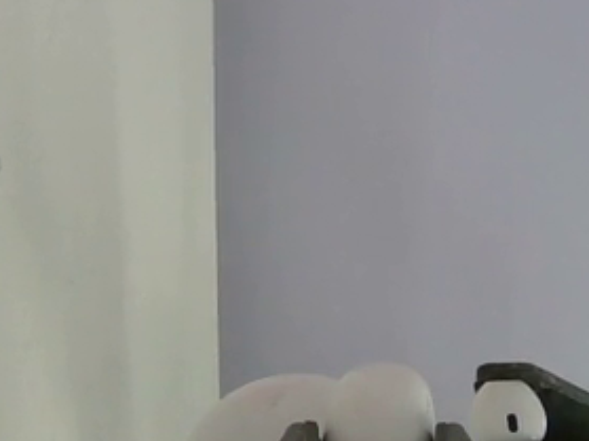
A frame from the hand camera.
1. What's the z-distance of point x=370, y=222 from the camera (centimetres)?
Approximately 74.6 centimetres.
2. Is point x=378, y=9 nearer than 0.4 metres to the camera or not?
No
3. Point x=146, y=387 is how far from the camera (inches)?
Somewhere near 20.2 inches.
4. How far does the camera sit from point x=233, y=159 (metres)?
Approximately 0.753 metres.
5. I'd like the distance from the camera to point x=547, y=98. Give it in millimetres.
Approximately 707 millimetres.
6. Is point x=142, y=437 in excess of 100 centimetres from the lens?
No
